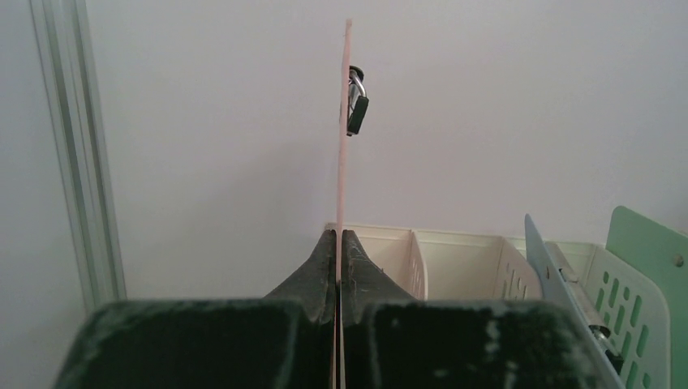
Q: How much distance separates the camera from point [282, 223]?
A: 404 mm
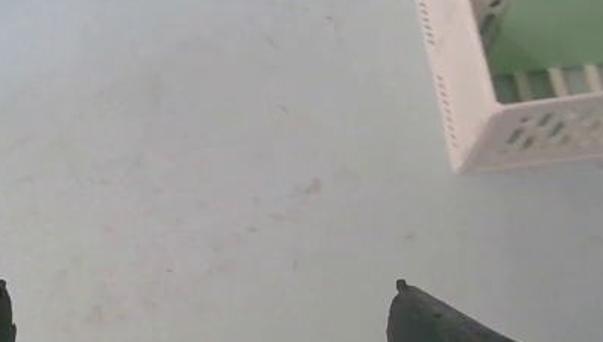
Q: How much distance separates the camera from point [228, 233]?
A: 443 mm
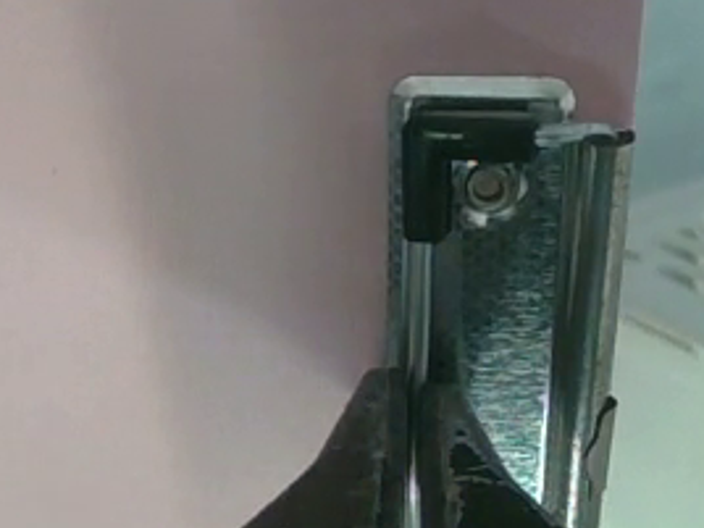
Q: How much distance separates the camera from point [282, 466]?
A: 159 mm
